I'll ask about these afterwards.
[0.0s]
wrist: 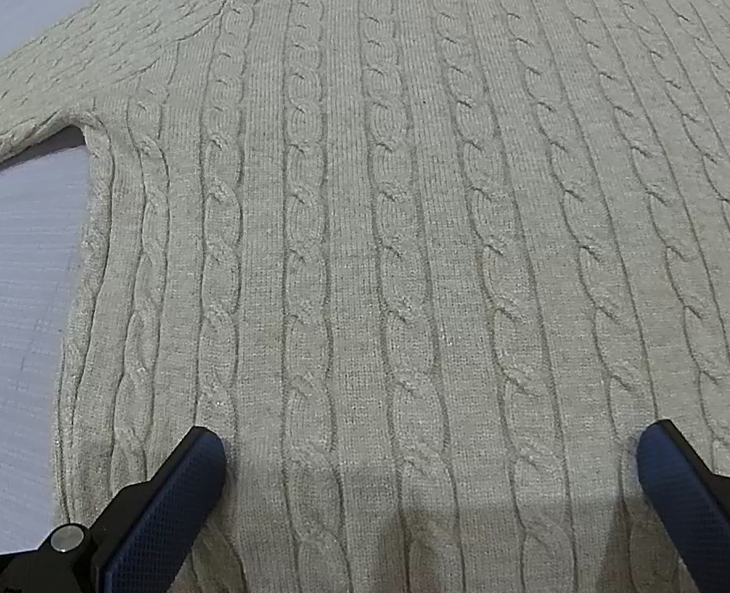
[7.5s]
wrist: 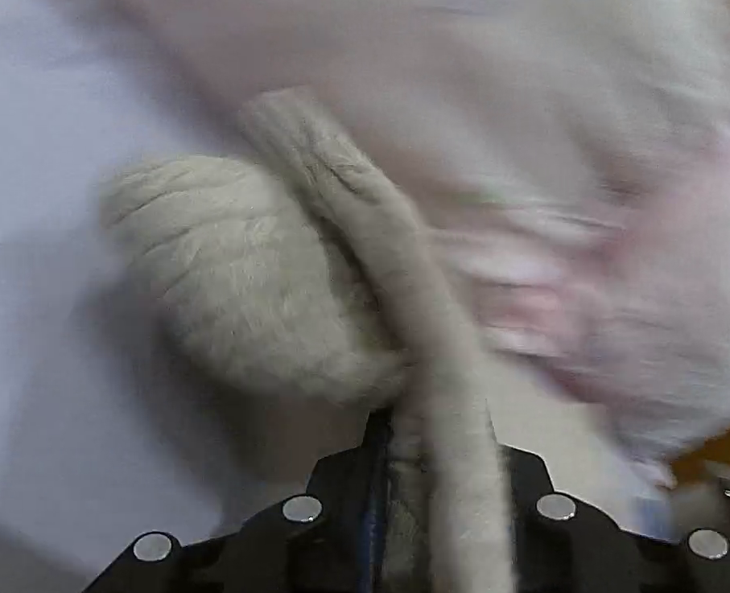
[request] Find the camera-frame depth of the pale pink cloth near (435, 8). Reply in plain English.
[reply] Somewhere near 7.2 inches.
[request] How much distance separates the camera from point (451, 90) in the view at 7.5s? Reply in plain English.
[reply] Close to 8.5 inches.
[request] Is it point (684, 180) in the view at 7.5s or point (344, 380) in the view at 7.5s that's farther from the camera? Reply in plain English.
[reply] Point (684, 180) in the view at 7.5s.
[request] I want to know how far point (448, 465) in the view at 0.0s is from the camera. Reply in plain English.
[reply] 4.3 inches, roughly.
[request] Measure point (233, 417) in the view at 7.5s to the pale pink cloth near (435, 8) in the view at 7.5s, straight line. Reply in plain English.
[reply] About 7.5 inches apart.
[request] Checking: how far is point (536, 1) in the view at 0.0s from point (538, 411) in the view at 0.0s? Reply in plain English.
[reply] Approximately 6.6 inches.
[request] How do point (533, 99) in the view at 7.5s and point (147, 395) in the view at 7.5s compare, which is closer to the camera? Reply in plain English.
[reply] Point (147, 395) in the view at 7.5s is closer to the camera.
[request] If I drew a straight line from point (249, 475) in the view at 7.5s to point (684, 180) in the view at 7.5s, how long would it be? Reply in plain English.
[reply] ~13.8 inches
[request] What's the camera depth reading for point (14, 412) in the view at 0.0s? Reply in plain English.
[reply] The depth is 5.1 inches.
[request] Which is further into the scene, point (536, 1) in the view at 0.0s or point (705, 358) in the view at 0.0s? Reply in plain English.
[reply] Looks like point (536, 1) in the view at 0.0s.
